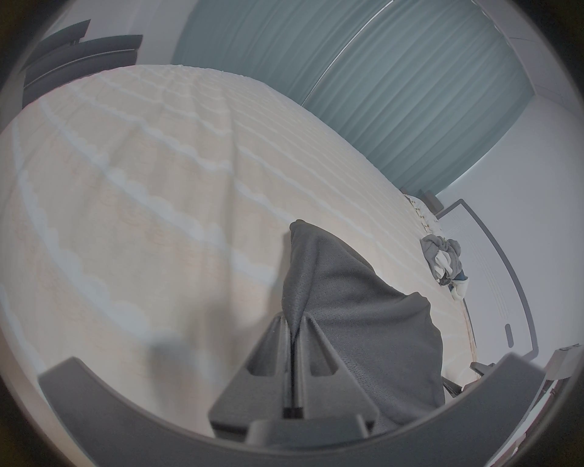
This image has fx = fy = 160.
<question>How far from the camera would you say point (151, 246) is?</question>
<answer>~0.084 m.</answer>
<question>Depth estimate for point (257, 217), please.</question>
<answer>~0.152 m.</answer>
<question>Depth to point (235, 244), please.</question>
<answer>~0.123 m.</answer>
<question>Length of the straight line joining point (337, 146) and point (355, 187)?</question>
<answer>~0.361 m.</answer>
